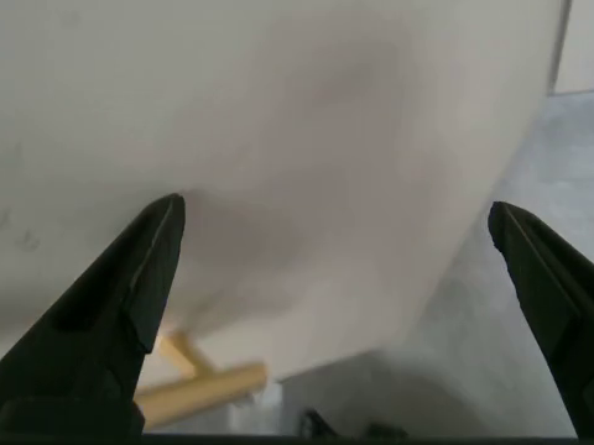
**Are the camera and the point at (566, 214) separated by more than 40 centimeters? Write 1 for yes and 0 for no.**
1

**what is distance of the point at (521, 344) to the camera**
About 55.8 centimeters from the camera.

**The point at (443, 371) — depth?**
Its depth is about 61.0 centimeters.

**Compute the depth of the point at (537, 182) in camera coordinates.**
57.4 centimeters, roughly.

